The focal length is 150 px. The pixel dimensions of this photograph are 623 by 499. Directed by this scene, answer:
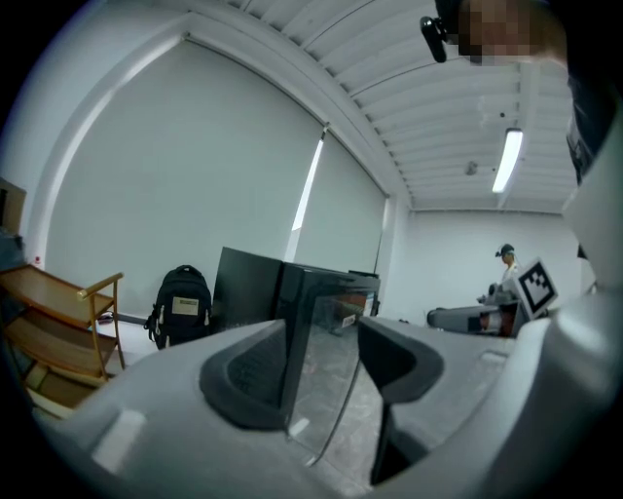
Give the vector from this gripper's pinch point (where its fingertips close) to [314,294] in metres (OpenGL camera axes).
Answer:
(-0.009, -0.017, -0.106)

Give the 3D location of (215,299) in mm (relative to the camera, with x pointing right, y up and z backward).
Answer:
(-324, -167, -410)

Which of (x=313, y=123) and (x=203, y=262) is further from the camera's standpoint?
(x=313, y=123)

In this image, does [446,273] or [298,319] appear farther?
[446,273]

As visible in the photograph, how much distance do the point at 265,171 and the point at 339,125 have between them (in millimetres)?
1183

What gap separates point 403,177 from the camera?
2.479 m

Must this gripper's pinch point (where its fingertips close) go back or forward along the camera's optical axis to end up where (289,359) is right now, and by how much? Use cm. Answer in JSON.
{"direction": "forward", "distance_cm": 7.1}

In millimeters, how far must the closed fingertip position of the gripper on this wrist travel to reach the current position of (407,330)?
60

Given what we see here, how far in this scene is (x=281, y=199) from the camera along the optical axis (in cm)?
115.7

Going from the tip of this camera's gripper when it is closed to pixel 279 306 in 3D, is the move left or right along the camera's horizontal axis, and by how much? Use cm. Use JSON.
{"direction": "left", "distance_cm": 6.2}

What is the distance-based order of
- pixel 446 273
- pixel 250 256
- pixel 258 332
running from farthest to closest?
pixel 446 273 → pixel 250 256 → pixel 258 332

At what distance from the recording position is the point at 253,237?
1.028 meters

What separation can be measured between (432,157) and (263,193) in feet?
8.314

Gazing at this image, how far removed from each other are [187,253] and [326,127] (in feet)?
6.083

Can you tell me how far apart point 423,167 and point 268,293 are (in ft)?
9.894

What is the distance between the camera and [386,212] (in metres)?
2.644

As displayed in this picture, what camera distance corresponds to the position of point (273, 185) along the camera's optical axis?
3.588ft

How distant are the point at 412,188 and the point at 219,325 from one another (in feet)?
12.001

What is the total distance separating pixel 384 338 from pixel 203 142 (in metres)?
1.252

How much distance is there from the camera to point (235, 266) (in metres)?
0.338

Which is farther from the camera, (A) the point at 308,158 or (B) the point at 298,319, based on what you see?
(A) the point at 308,158

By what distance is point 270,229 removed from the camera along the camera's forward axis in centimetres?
111.3

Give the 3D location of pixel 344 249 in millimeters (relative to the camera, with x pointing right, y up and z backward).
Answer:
(353, -19, -1796)

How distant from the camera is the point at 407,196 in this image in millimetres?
2881

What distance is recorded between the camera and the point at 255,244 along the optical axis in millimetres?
1040

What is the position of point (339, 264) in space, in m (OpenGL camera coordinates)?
(0.285, -0.195, -1.747)

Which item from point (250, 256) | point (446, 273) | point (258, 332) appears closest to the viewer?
point (258, 332)
